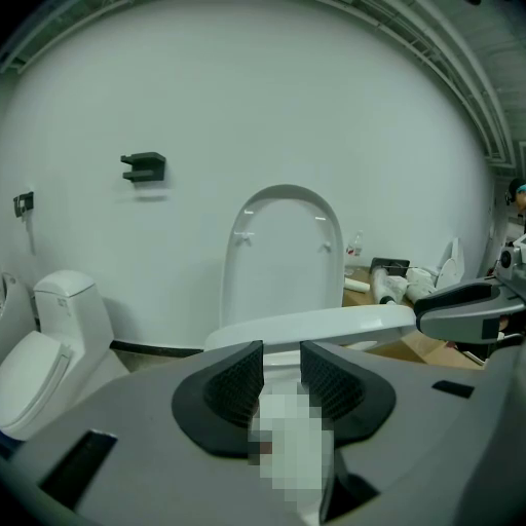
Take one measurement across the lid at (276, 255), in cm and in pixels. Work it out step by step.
Physical size ≈ 35.9 cm
Edge pixels: (226, 255), (343, 255)
Apparent size = 343 − 226 = 117 px
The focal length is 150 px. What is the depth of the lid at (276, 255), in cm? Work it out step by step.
Depth = focal length × physical size ÷ apparent size = 150 × 35.9 ÷ 117 = 46.0 cm
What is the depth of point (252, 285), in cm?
46.8
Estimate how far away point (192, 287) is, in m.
0.684
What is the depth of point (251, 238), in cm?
44.8
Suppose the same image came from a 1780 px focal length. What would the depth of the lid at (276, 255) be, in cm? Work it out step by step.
Depth = focal length × physical size ÷ apparent size = 1780 × 35.9 ÷ 117 = 546.2 cm
